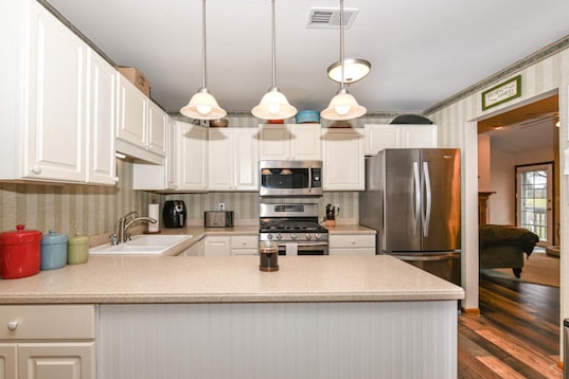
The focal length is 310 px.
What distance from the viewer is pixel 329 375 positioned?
1264 mm

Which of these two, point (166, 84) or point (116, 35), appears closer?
point (116, 35)

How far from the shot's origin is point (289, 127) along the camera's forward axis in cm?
372

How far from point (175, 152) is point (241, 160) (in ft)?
2.66

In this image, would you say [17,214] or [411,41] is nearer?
[17,214]

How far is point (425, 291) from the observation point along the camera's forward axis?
1.24 metres

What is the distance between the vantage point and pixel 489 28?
2159 mm

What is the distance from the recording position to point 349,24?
207 cm

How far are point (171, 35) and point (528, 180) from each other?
898cm

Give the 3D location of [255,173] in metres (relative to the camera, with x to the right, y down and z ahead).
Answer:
(-0.35, -0.20, 3.74)

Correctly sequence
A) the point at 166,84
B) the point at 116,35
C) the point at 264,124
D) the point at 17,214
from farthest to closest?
the point at 264,124, the point at 166,84, the point at 116,35, the point at 17,214

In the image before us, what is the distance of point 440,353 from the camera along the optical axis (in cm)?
128

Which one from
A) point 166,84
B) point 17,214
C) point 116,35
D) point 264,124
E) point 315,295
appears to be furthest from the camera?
point 264,124

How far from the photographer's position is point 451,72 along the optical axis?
2920 mm

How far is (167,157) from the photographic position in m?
2.95

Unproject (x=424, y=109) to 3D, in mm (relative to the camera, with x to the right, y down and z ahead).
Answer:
(1831, -1046, 4118)

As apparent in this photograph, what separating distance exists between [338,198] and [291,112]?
2674 millimetres

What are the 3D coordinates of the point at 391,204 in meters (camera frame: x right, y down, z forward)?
(1.11, 0.16, 3.22)

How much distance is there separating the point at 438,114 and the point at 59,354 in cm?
421

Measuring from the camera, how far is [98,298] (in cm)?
119

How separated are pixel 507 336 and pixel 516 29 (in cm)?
255

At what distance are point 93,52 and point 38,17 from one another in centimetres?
38

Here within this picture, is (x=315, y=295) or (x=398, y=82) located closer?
(x=315, y=295)
